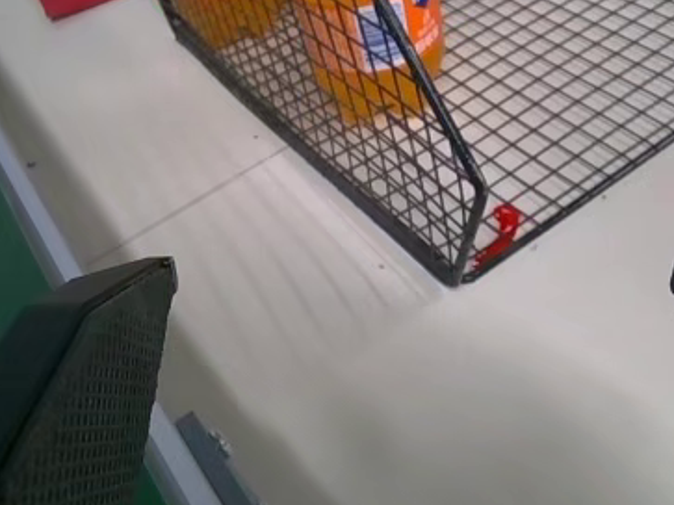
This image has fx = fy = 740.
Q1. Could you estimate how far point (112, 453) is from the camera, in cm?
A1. 8.0

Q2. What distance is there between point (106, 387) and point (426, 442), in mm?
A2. 166

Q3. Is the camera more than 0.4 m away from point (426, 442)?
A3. Nope.

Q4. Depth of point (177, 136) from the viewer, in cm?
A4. 36.1

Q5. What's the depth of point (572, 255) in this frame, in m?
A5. 0.264

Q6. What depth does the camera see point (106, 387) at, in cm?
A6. 7.9

